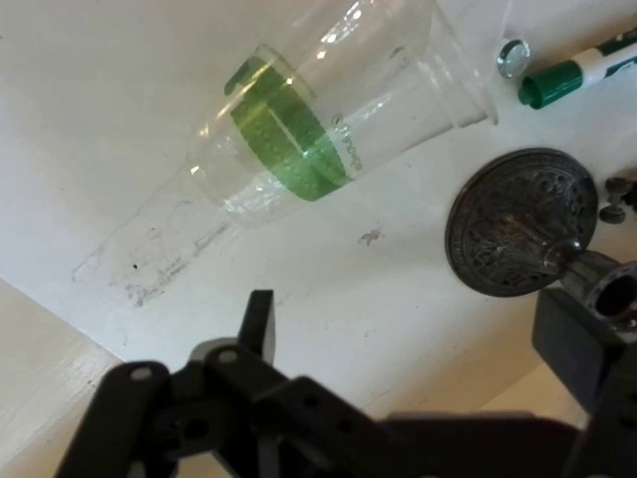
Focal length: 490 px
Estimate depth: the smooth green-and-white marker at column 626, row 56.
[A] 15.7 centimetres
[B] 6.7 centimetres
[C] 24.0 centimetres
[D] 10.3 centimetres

C

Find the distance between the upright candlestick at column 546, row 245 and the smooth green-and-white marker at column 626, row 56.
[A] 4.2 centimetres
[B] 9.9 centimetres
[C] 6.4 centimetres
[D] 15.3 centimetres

B

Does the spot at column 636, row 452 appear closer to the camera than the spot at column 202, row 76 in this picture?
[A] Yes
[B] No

A

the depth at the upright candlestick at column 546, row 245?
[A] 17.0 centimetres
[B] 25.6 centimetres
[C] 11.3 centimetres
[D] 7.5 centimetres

B

